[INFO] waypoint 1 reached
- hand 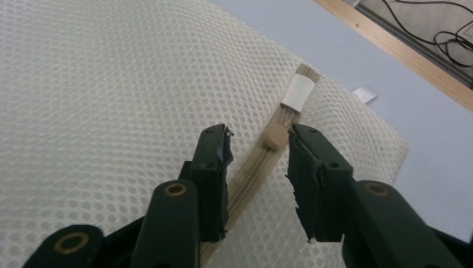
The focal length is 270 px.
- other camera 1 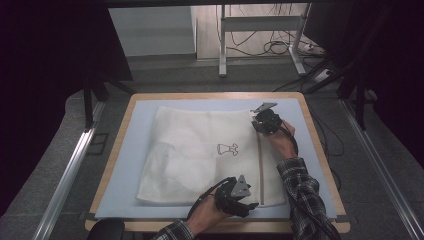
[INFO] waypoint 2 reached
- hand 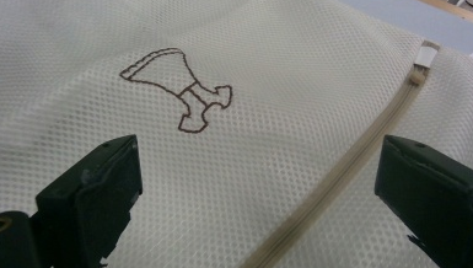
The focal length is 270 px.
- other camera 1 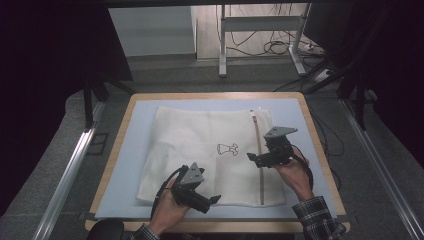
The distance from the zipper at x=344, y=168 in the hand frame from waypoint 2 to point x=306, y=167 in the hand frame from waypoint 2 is 2.5cm.
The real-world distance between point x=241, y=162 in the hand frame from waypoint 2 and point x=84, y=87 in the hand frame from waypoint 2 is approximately 11.6cm.
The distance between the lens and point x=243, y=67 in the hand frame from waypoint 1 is 15.3cm.
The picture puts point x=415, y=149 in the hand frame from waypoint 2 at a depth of 7.8cm.
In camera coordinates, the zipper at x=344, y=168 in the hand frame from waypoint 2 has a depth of 16.9cm.
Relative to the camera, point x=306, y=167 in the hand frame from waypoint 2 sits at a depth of 16.6cm.
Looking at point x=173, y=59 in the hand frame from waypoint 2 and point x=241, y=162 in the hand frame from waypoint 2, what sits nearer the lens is point x=241, y=162 in the hand frame from waypoint 2.
